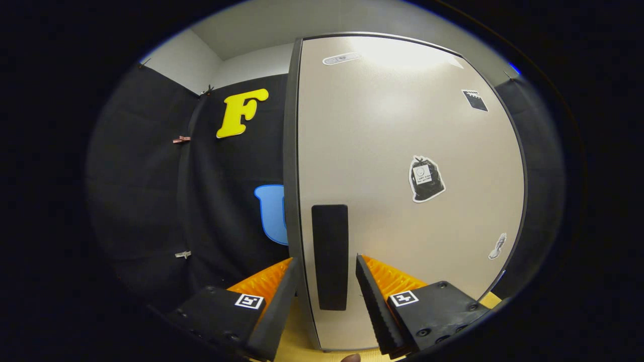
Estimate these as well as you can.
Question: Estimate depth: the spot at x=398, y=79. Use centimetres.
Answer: 13.9

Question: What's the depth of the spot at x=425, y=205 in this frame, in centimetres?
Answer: 13.3

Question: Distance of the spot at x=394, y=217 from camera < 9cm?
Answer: No

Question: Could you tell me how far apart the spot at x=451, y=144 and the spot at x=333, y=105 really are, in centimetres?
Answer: 13.7

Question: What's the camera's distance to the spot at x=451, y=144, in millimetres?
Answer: 128

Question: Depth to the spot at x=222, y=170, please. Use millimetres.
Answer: 606

